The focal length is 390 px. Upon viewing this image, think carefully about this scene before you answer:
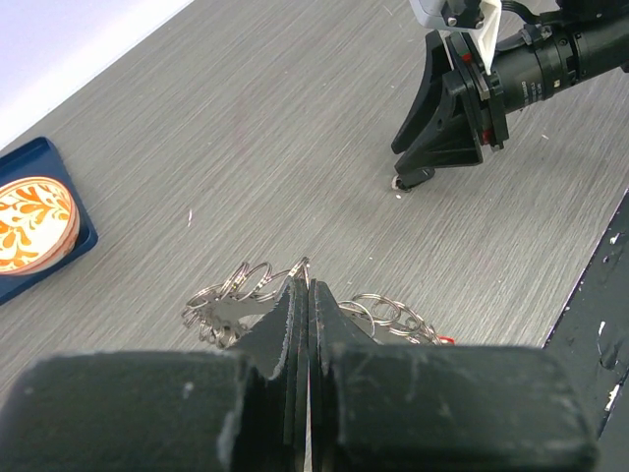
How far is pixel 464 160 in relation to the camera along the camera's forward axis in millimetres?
357

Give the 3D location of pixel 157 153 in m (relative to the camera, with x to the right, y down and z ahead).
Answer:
(-0.204, -0.109, 0.496)

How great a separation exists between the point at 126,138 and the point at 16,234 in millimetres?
177

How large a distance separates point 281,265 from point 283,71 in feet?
0.972

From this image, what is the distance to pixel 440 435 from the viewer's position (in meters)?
0.030

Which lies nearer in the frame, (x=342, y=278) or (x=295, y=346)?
(x=295, y=346)

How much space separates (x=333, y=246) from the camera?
1.327 ft

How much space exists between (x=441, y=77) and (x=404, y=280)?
18.7 centimetres

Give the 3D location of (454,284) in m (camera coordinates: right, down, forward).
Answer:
(0.134, 0.045, 0.370)

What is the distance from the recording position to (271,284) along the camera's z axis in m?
0.393

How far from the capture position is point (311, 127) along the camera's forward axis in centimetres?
48.5

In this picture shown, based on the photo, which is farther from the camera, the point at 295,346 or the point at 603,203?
the point at 603,203

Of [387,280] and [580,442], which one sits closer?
[580,442]

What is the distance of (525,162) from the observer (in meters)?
0.424

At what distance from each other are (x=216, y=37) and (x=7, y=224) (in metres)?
0.390

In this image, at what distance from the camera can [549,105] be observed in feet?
1.497

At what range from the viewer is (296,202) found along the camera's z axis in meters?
0.436
